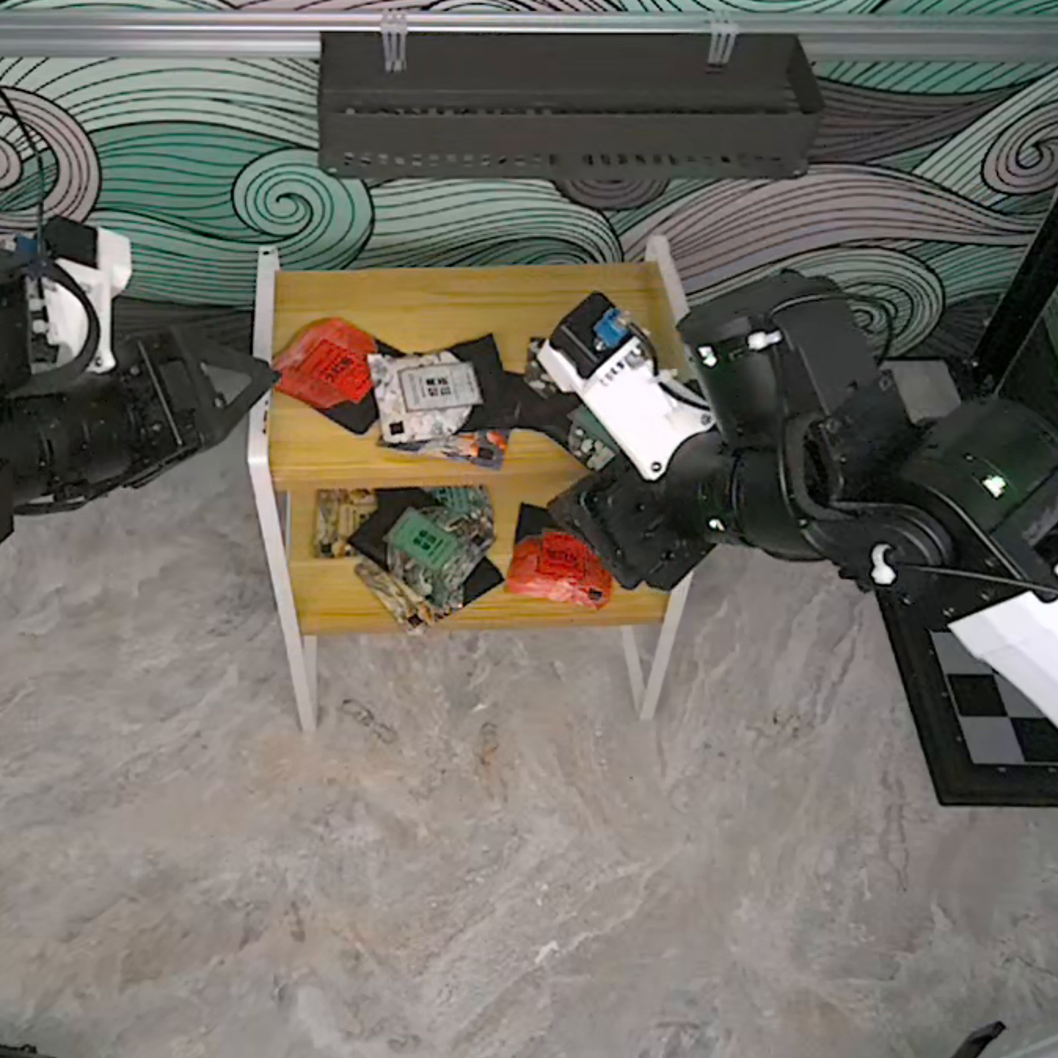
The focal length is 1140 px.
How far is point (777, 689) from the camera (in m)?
0.988
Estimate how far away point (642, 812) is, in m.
0.920
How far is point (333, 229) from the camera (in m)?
1.161
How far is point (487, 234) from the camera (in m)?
1.156
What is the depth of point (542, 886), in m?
0.880
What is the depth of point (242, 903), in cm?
86.4
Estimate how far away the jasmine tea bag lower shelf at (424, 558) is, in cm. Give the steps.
Edges: (355, 558), (493, 558)
Real size ≈ 10.6 cm
Size in the image = 493 − 355 = 138 px
Distance from the camera = focal length × real size / size in the image = 1140 × 10.6 / 138 = 87.6 cm
